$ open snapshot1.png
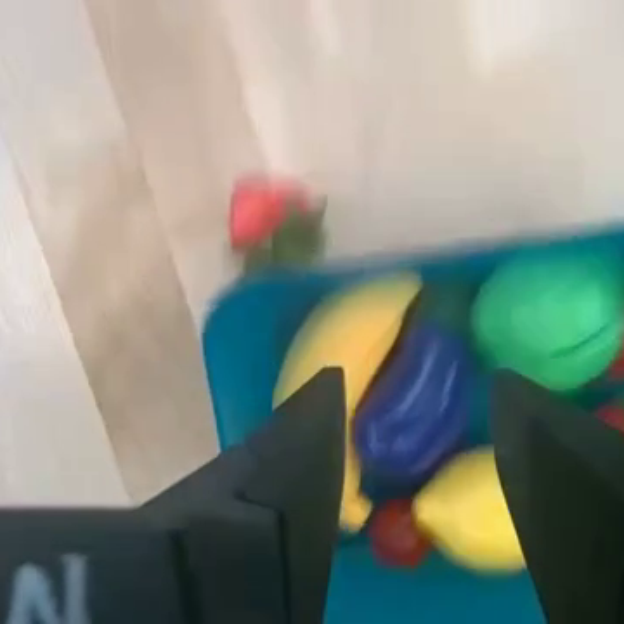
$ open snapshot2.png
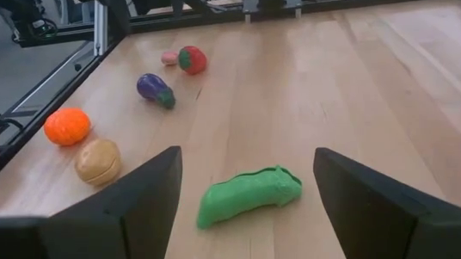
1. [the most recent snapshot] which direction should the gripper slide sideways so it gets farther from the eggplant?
right
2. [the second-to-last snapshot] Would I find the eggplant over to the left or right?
right
